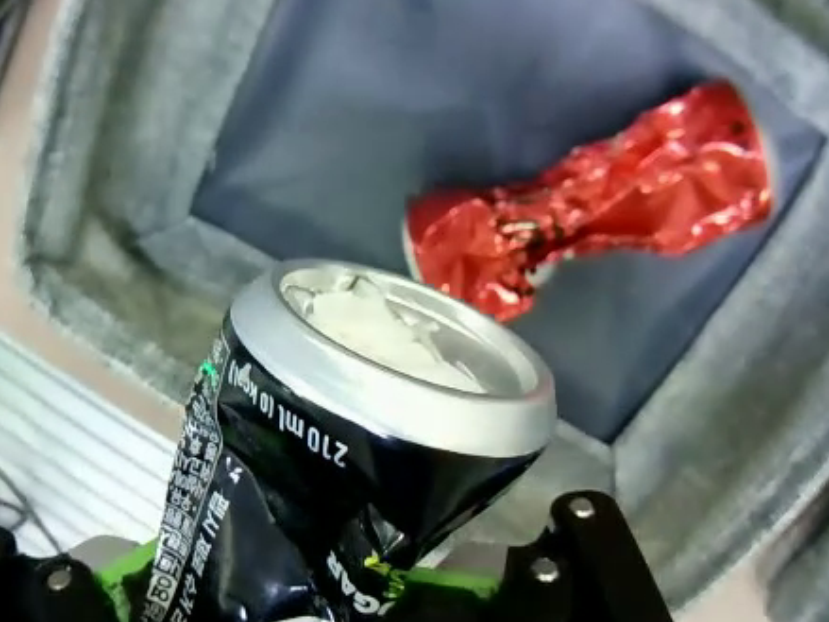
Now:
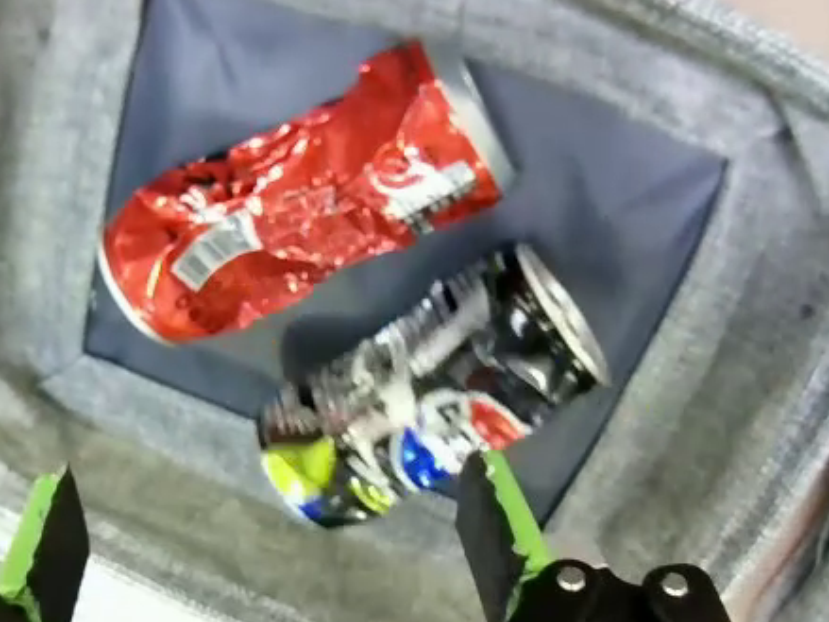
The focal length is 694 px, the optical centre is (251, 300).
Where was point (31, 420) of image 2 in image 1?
[128, 275]
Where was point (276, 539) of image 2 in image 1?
hidden
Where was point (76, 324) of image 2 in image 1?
[190, 182]
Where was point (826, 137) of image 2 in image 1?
out of view
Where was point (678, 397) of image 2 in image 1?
[753, 337]
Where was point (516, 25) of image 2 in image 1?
out of view
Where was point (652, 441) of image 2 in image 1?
[723, 374]
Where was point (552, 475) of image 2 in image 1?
[629, 393]
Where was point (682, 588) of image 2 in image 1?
on the gripper
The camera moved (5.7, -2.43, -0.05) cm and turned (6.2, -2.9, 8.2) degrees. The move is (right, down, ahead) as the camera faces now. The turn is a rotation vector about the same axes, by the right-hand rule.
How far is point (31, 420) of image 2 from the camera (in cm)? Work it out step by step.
Match in image 1: (128, 275)
Lens distortion: too large to triangulate
Depth ≈ 28.0 cm
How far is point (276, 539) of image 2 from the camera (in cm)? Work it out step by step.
Match in image 1: hidden, so can't triangulate
Depth ≈ 26.4 cm
